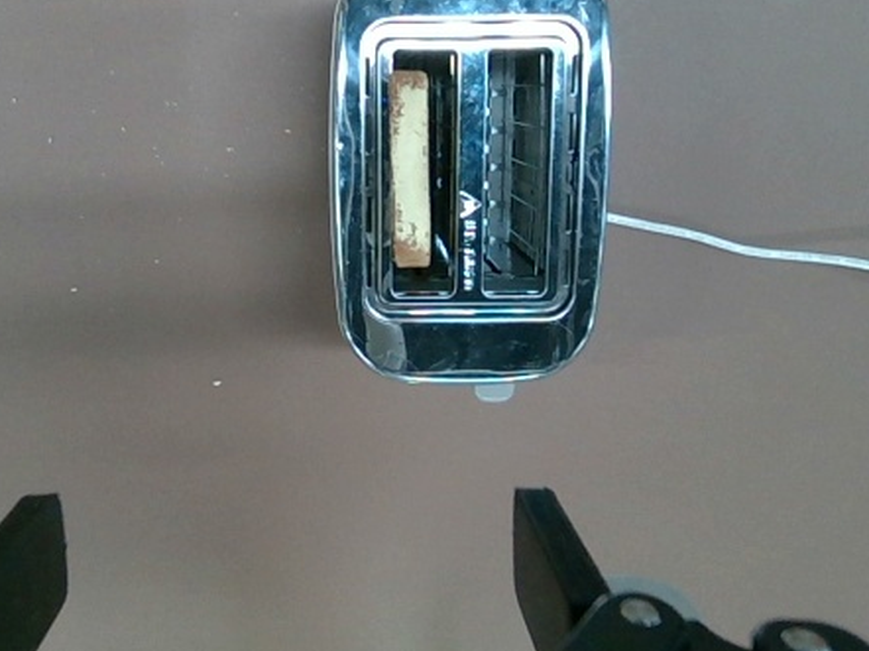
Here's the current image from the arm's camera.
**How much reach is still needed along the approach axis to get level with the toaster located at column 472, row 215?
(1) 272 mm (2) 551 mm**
(1)

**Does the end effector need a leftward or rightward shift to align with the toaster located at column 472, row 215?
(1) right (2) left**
(1)

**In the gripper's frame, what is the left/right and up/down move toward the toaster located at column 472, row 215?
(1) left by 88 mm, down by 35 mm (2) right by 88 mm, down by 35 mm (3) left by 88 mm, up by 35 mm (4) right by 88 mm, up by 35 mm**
(4)

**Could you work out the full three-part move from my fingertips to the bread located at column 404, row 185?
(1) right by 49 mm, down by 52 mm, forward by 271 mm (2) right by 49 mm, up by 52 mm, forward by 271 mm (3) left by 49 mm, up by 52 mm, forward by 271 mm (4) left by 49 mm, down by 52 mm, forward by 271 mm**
(2)

